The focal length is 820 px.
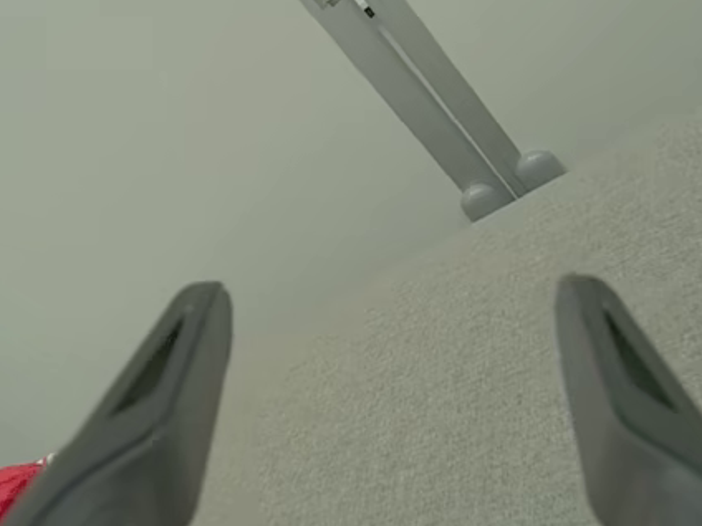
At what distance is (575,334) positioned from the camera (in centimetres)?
10.2

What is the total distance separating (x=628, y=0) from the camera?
2.284ft

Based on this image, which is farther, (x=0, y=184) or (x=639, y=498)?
(x=0, y=184)

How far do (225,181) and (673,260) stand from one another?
610 millimetres

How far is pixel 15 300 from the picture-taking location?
3.306 feet

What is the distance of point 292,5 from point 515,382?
515 mm

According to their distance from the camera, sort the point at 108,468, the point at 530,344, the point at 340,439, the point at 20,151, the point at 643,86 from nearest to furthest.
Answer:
the point at 108,468 < the point at 530,344 < the point at 340,439 < the point at 643,86 < the point at 20,151

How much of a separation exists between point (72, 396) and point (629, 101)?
78.4 centimetres

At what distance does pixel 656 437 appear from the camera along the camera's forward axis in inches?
3.27

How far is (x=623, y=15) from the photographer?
0.704m

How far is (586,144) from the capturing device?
779 mm

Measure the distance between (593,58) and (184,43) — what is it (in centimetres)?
38.6

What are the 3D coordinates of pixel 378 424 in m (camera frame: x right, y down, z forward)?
(0.013, 0.075, 0.382)

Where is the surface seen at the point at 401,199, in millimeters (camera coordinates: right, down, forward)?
(54, -66, 851)

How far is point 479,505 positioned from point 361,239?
1.969 feet

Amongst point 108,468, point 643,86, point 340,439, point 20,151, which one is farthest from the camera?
point 20,151

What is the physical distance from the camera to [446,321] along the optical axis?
415 mm

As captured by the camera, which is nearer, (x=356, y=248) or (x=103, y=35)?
(x=103, y=35)

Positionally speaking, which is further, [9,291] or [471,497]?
[9,291]

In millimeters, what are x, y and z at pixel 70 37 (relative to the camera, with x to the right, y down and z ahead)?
(-275, -222, 798)

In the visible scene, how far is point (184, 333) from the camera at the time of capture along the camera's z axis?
10.1cm

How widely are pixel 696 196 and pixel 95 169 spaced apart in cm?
68.6

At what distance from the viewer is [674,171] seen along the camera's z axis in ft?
1.242
